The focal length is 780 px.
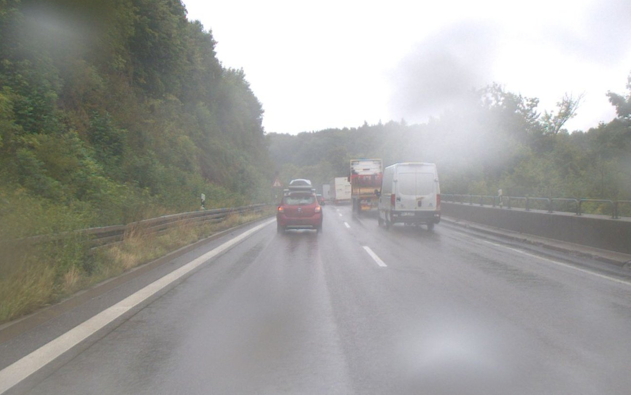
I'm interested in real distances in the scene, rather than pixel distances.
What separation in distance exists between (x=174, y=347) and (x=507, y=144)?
5308 centimetres

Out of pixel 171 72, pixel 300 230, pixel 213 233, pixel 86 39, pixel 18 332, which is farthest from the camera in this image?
pixel 171 72

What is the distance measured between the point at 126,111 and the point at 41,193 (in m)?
19.8

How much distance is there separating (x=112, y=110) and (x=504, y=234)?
820 inches

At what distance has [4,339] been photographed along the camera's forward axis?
796 centimetres

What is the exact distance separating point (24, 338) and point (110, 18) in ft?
111

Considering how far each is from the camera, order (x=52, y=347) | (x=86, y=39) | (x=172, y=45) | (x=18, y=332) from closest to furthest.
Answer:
1. (x=52, y=347)
2. (x=18, y=332)
3. (x=86, y=39)
4. (x=172, y=45)

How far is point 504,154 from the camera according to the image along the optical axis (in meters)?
54.7

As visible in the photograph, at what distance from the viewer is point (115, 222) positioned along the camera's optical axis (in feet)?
52.3

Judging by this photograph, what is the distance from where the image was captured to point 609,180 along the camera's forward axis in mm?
45441

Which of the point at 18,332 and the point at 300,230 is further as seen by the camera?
the point at 300,230

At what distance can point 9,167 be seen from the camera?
19.5 metres

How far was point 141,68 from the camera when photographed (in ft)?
165

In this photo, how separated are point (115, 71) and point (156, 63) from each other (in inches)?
457

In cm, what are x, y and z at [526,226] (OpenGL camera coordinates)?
(689, -91, -2559)

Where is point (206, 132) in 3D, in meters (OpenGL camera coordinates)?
(-10.60, 6.04, -75.72)

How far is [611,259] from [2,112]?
14931mm

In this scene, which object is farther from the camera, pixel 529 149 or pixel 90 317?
pixel 529 149

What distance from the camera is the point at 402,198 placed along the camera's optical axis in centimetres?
2986

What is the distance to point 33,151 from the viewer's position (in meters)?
20.9

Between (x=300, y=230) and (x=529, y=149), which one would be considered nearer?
(x=300, y=230)

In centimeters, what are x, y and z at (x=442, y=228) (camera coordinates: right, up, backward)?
(485, -112, -2978)

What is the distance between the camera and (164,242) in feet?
64.3
